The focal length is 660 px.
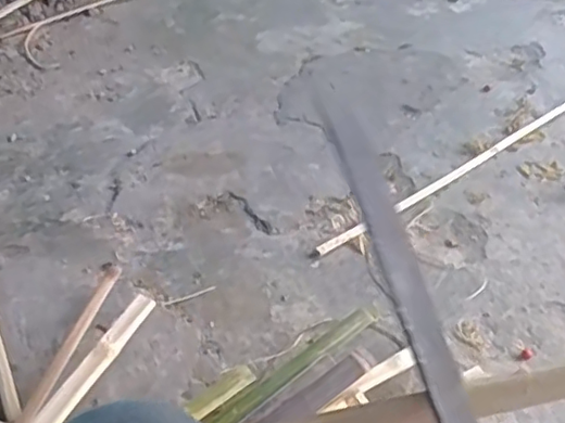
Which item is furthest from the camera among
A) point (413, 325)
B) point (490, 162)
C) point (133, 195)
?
point (490, 162)

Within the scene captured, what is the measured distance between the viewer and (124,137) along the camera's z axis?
1.50 metres

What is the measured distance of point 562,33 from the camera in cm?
221.1

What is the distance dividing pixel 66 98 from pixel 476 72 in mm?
1121

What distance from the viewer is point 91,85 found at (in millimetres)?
1717

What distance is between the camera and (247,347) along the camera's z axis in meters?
1.00

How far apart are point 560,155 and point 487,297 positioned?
579 millimetres

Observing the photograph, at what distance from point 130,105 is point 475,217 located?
0.87m

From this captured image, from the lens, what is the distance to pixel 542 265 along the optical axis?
118.1 centimetres

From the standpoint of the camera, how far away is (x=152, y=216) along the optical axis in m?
1.26

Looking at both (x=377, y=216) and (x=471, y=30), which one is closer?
(x=377, y=216)

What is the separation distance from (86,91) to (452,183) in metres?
0.94

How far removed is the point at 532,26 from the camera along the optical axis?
2242mm

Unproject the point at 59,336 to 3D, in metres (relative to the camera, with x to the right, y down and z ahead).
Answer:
(-0.336, 0.189, 1.001)

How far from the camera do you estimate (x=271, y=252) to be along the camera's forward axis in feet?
3.87

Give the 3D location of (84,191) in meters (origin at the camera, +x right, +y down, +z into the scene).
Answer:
(-0.397, -0.040, 1.332)

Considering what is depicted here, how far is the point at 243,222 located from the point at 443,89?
80.4 cm

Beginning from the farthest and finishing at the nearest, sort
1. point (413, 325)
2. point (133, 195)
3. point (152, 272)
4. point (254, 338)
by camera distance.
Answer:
1. point (133, 195)
2. point (152, 272)
3. point (254, 338)
4. point (413, 325)

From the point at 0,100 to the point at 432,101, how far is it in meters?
1.09

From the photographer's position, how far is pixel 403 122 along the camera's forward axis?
1583 mm

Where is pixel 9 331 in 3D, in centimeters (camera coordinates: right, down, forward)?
(-41.9, 18.4, 102.0)

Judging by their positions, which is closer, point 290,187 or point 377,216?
point 377,216

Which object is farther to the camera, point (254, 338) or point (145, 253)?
point (145, 253)
